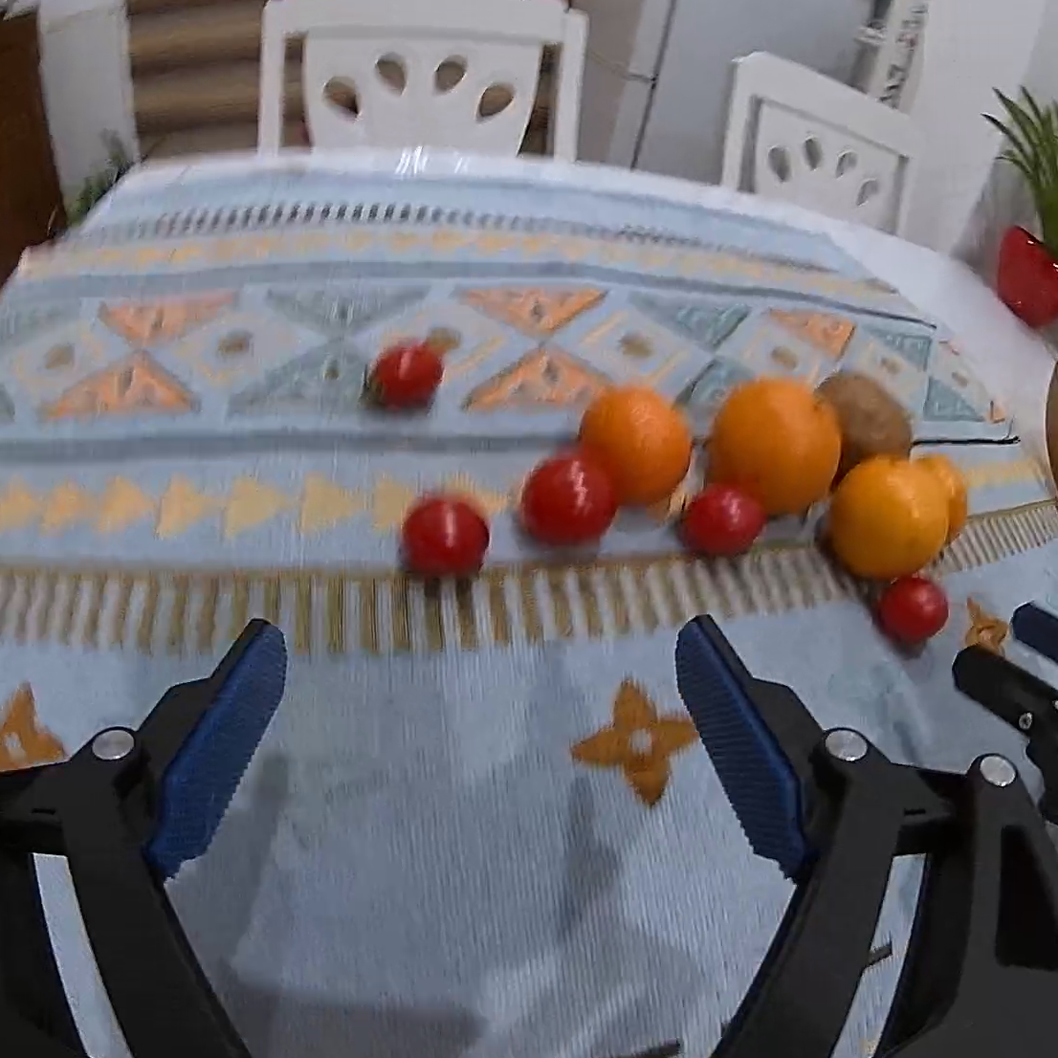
**Question:** Going left to right through the image, is the kiwi the first of the kiwi and the small red fruit at pixel (442, 530) you would count?
**Answer:** no

**Question:** Spin the picture half a turn in its own plane. Which side of the orange at pixel (777, 440) is the small red fruit at pixel (442, 530) on then, right or left?
**Answer:** right

